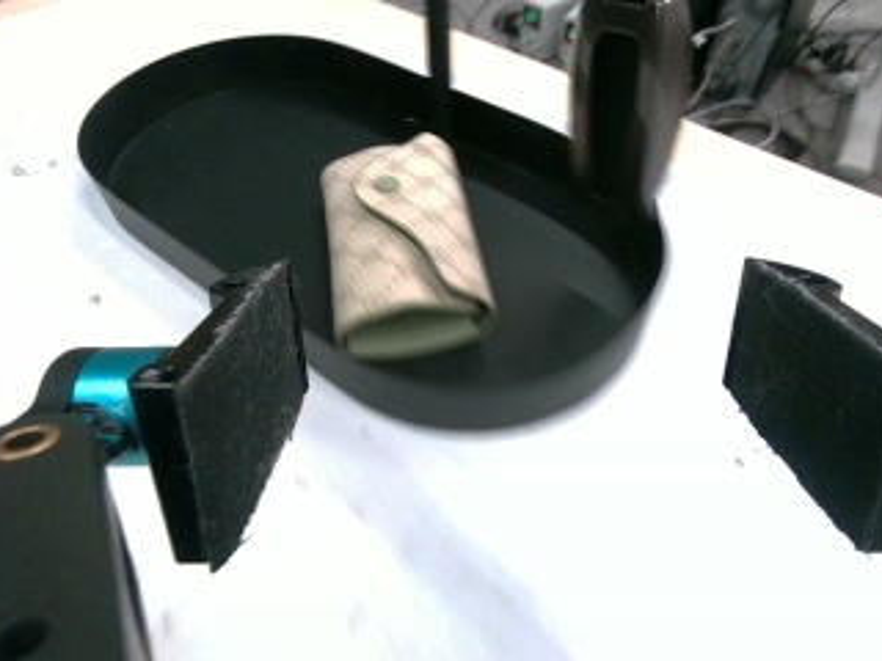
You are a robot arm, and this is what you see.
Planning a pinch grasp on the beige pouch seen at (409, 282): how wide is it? 58 millimetres.
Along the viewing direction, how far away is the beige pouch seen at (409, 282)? 223 millimetres.
